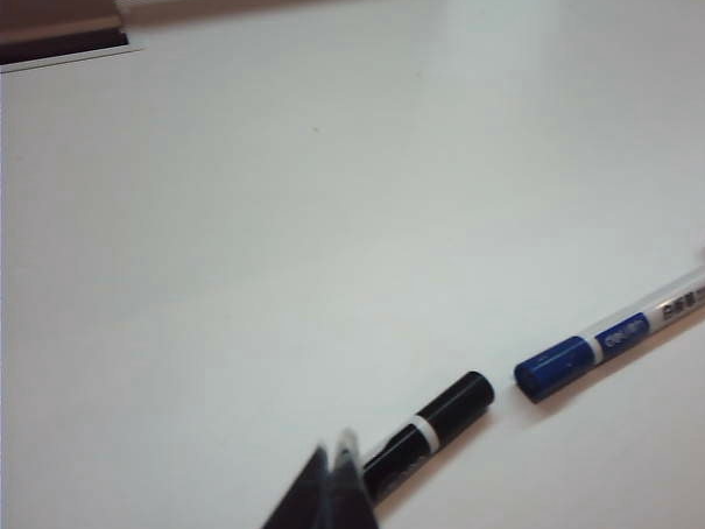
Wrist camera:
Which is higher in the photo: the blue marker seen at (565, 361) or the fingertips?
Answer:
the blue marker seen at (565, 361)
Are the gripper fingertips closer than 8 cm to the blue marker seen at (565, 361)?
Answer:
no
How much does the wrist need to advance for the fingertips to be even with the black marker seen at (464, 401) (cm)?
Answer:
8.7
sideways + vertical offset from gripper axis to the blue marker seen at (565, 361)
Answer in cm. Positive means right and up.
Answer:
[8.2, -6.2]
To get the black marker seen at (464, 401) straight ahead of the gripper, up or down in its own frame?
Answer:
down
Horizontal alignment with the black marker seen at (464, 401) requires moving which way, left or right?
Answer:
right
